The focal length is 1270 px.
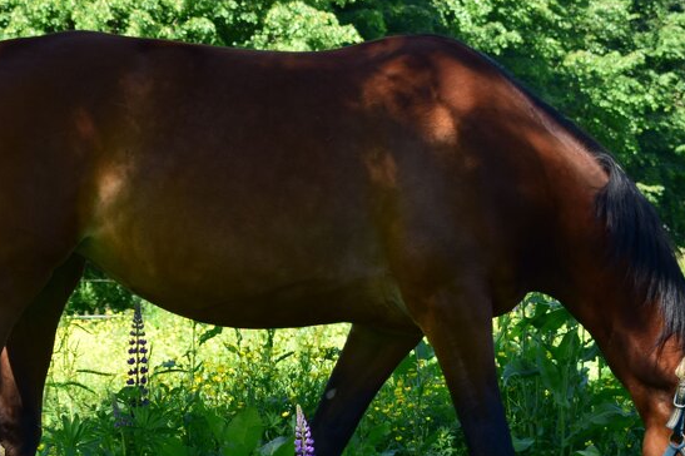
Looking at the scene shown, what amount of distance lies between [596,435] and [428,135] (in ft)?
7.70

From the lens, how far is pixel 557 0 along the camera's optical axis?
115 feet

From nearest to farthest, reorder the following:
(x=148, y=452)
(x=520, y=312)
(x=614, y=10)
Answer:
(x=148, y=452) < (x=520, y=312) < (x=614, y=10)

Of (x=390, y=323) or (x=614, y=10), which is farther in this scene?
(x=614, y=10)

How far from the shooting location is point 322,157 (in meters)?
4.91

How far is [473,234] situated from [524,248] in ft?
1.05

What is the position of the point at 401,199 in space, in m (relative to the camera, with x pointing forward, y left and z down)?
(4.88, -0.22, -0.10)

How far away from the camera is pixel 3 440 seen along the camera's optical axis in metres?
5.05

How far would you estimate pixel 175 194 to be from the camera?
4866mm

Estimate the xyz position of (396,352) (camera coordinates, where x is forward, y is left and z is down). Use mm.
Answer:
(5386, -227, 528)

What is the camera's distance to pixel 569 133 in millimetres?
5223

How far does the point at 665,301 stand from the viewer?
5.08 meters

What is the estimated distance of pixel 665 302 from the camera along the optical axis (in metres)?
5.08

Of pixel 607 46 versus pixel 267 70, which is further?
pixel 607 46

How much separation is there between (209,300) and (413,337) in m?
0.92

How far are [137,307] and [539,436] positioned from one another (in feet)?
7.14

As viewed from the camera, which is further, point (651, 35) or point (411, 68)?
point (651, 35)

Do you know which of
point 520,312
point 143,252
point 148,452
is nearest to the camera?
point 143,252

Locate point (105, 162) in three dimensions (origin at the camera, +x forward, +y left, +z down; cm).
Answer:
(489, 91, -25)

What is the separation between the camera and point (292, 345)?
9844mm

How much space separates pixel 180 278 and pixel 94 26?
17.1 m

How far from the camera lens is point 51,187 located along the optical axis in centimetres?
480

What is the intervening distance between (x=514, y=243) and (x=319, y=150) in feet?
2.78
